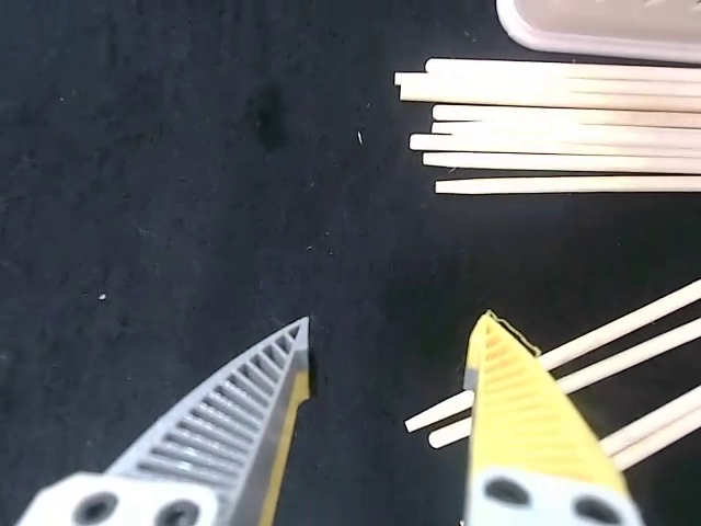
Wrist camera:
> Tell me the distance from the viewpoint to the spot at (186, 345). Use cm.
Close to 18.4 cm.
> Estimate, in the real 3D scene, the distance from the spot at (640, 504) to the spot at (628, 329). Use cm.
About 6.0 cm, straight-line.
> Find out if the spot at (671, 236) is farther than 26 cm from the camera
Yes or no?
no
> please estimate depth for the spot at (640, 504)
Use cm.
Roughly 17.2 cm.
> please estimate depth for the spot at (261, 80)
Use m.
Estimated at 0.194 m.
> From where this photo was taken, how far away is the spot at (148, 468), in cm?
Approximately 8.1 cm.
